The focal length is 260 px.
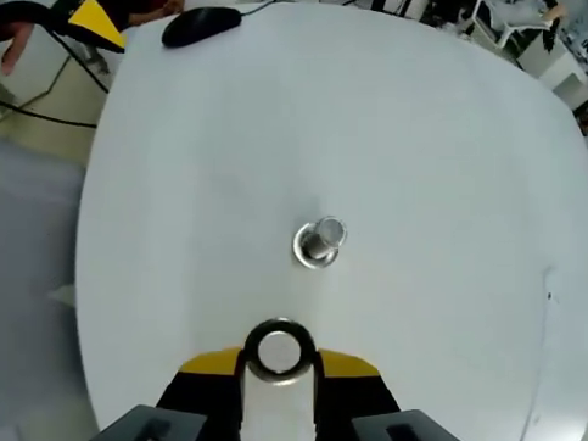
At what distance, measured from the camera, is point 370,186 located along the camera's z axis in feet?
0.74

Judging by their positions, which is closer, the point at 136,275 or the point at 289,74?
the point at 136,275

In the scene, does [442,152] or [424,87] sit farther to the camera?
[424,87]

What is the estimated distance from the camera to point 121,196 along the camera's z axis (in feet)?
0.67

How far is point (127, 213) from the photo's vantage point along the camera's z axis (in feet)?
0.66

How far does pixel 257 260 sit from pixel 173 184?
10.1 cm

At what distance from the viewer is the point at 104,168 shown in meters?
0.21

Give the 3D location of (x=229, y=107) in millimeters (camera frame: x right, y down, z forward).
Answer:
(-62, -114, 236)

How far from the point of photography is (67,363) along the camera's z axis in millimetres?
158

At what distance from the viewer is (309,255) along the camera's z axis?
0.627 ft

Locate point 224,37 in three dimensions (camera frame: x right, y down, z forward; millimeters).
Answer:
(-83, -242, 267)

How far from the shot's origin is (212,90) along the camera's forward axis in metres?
0.24

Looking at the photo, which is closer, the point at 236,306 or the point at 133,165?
the point at 236,306

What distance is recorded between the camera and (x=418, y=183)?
0.761 ft

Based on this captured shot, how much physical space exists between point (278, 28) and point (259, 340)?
357mm

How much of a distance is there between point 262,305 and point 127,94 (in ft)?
0.93

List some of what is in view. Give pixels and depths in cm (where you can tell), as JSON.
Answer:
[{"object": "washer", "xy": [251, 352]}, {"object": "bolt", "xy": [320, 240], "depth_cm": 14.4}]

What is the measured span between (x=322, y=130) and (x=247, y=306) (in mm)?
171
